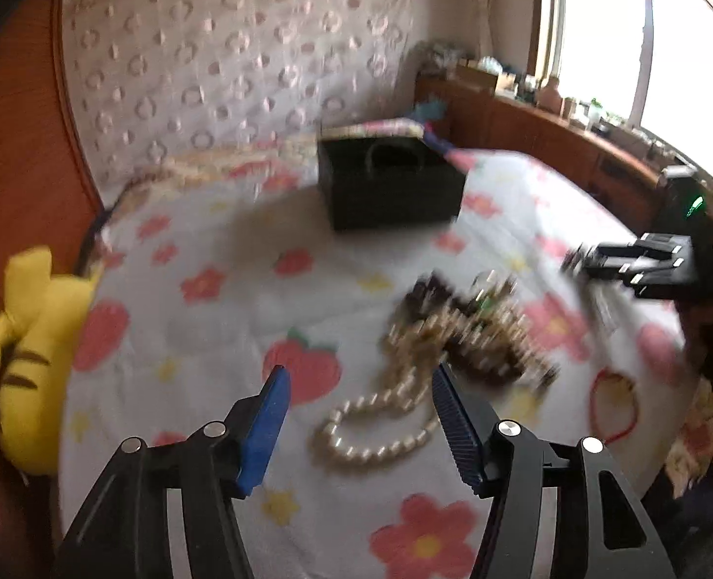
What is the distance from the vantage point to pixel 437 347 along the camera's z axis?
7.14 inches

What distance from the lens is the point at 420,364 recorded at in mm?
181

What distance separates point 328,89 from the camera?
176.3cm

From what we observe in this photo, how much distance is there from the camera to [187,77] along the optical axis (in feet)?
4.315

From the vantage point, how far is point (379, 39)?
5.128 ft

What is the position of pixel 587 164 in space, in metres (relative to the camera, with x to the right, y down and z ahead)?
(1.062, -0.584, 0.994)

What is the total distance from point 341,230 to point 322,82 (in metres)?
2.003

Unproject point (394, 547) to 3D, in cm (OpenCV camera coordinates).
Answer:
(1.8, 12.7, 10.6)

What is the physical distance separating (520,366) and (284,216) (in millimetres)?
258

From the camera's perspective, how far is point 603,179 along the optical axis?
941 millimetres

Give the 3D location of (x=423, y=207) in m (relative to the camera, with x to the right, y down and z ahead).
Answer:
(0.063, -0.078, 0.273)

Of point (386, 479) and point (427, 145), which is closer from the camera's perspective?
point (386, 479)

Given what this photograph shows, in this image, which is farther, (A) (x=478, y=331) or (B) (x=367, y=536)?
(A) (x=478, y=331)

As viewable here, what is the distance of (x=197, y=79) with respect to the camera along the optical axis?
1.355 metres

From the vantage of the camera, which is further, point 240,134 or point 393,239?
point 240,134

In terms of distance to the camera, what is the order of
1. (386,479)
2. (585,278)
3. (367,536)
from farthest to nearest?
(585,278) → (386,479) → (367,536)

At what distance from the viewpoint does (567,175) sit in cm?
112.5

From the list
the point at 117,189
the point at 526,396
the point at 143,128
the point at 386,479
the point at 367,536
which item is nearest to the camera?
the point at 367,536

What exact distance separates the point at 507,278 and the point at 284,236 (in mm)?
208

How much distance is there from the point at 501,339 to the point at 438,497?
4.12 inches

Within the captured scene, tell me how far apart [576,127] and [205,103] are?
2165 millimetres

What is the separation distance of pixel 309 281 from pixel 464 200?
21.7cm

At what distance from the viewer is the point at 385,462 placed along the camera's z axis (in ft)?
0.460
